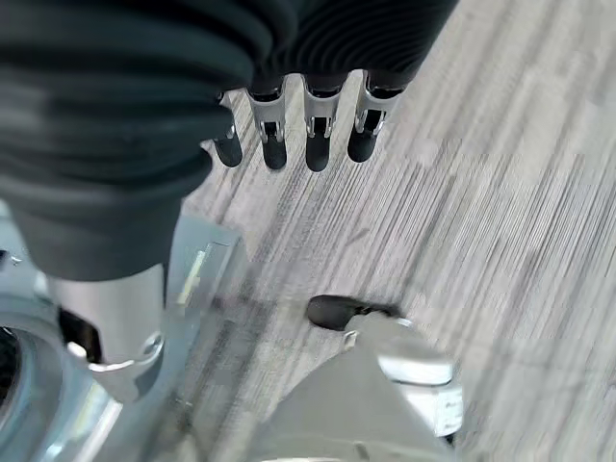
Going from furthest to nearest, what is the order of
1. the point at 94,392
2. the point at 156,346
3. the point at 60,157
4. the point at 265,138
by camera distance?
the point at 94,392
the point at 265,138
the point at 156,346
the point at 60,157

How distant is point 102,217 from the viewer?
5.0 centimetres

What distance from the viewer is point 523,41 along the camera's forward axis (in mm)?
600

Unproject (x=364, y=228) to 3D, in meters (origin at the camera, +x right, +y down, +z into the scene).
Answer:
(0.138, -0.033, 0.589)

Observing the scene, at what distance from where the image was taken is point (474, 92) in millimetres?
600

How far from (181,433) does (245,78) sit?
2.275ft

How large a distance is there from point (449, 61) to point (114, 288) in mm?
748

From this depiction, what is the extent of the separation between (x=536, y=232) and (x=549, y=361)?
0.24 metres

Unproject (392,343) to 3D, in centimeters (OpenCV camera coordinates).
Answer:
(11.6, 11.4, 35.5)

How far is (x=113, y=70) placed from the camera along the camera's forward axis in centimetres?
4.0

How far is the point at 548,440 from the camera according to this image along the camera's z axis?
56.3cm

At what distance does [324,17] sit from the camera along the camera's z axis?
0.202 feet

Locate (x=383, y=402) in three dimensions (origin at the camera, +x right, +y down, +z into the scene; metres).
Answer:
(0.062, 0.108, 0.210)

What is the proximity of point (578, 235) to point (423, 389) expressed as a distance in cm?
52.3

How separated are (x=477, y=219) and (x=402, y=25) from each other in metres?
0.61

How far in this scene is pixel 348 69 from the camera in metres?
0.08

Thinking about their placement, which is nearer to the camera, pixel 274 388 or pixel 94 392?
pixel 94 392

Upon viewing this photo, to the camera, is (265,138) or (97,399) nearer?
(265,138)

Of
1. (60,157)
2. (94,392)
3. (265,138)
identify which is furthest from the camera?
(94,392)

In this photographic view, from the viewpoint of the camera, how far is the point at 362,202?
0.59m

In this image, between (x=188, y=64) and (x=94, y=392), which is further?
(x=94, y=392)

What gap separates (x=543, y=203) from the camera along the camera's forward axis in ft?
1.92

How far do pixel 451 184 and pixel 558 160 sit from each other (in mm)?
209
